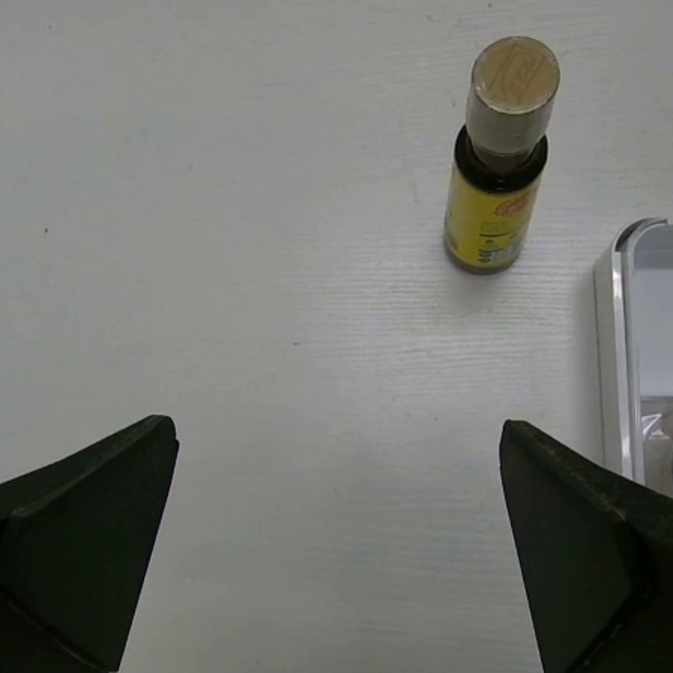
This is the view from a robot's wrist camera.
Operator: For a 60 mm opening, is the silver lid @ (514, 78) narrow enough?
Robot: yes
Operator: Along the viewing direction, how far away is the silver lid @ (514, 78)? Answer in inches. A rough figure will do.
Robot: about 7 in
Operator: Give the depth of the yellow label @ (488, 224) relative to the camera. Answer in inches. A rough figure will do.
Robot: about 10 in
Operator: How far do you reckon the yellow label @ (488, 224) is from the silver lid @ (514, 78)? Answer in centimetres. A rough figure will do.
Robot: about 8 cm
